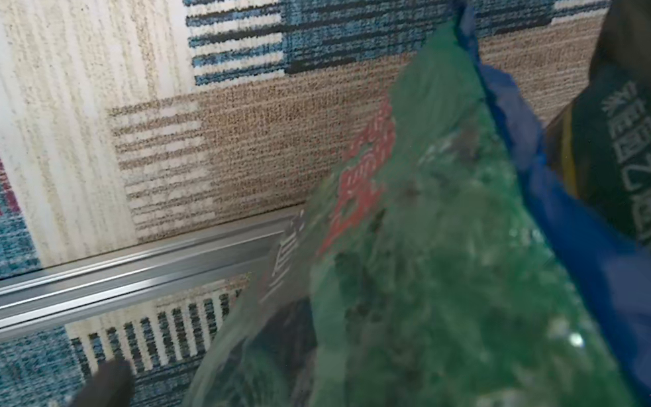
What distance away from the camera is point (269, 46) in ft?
1.062

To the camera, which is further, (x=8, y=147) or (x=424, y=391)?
(x=8, y=147)

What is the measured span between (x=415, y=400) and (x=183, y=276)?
0.328 meters

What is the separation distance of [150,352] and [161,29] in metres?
0.288

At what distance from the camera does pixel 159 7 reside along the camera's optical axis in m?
0.279

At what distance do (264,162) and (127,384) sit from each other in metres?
0.289

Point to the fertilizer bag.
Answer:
[435, 306]

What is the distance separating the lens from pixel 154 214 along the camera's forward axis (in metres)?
0.361

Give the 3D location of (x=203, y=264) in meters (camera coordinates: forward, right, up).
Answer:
(0.374, -0.104, -0.046)

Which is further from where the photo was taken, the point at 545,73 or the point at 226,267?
the point at 545,73

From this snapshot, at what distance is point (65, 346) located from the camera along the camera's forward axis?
0.391 meters

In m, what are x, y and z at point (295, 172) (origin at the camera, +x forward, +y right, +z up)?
(0.394, -0.028, 0.027)

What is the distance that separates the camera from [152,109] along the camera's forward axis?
314 millimetres

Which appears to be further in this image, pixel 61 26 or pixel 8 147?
pixel 8 147

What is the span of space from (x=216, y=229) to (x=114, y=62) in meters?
0.159

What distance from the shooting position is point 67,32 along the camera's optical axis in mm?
263

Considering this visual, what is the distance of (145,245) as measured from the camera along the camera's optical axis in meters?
0.365

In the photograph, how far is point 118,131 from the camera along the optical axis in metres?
0.312
